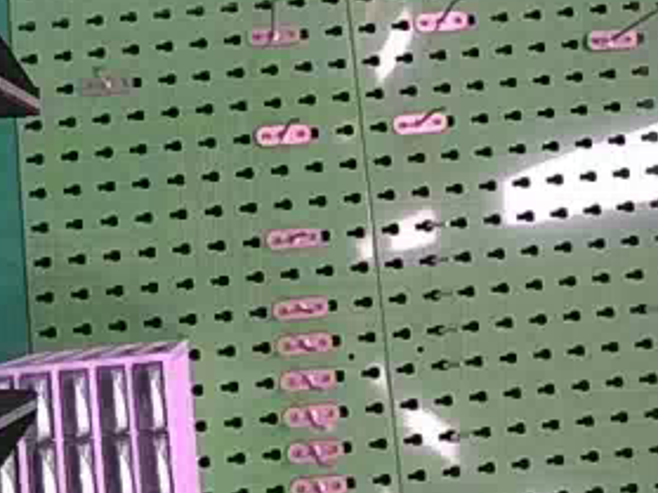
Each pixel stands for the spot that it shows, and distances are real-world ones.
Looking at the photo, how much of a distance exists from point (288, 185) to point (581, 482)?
58.8 centimetres

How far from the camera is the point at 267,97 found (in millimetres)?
734

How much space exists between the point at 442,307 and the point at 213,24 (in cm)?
52.7

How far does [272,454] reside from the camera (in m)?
0.722

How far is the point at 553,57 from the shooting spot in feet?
2.620

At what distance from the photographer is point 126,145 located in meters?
0.699

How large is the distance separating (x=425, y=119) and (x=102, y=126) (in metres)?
0.466

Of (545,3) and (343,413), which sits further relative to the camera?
(545,3)

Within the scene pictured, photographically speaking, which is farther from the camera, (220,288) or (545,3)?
(545,3)

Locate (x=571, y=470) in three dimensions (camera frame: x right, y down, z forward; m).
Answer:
(0.338, 0.316, 0.761)

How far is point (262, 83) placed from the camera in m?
0.734

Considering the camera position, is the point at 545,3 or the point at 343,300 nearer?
the point at 343,300

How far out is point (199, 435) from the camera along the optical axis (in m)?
0.686

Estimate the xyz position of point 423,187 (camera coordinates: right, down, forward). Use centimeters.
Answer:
(13.3, -8.5, 76.0)

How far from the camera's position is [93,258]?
2.236 ft

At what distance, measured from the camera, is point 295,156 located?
0.734 m

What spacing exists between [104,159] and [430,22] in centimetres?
51.5

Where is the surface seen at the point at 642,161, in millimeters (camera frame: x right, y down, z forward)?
(453, -124, 807)

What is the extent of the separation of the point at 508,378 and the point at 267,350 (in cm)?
34.3

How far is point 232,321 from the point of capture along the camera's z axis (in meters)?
0.704

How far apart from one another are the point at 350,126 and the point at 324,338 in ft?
1.010
